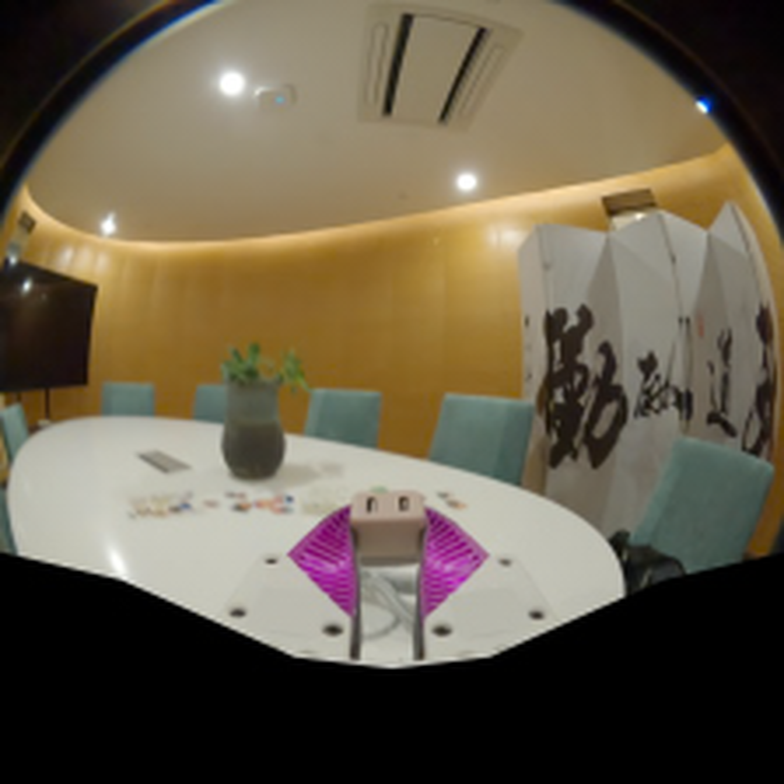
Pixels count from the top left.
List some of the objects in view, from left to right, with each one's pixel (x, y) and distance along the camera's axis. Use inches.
- teal chair: [211, 400]; 75.6 in
- dark gray vase: [253, 446]; 29.9 in
- green potted plant: [253, 442]; 29.9 in
- teal chair: [334, 414]; 71.8 in
- teal chair: [484, 435]; 51.1 in

